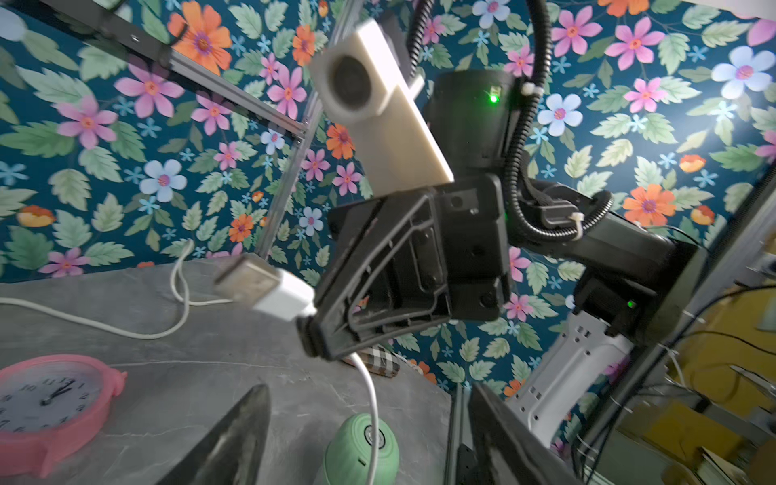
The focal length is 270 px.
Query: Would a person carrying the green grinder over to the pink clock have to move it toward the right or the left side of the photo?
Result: left
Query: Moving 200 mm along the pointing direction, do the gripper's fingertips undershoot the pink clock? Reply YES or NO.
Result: NO
